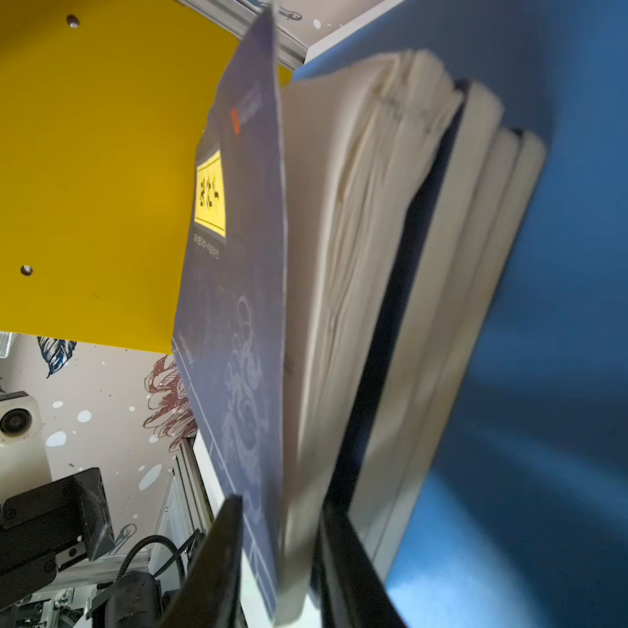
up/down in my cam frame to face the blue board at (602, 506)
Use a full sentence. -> For the fingers to point right at the blue board at (602, 506), the wrist-cam view says move up.
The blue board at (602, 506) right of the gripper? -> Yes
